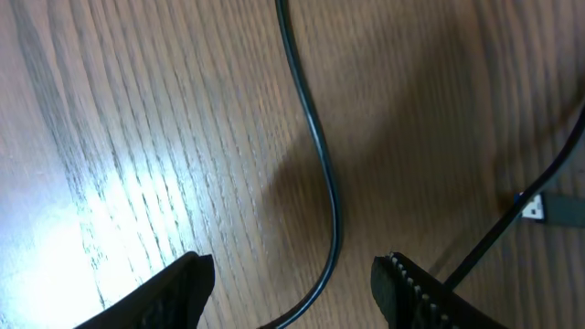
What distance along the pointing axis separates the jaws from the small plug at (536, 209)?
0.053 meters
The small plug at (536, 209), left or right of the fingertips, and how much?
right 0.123 meters
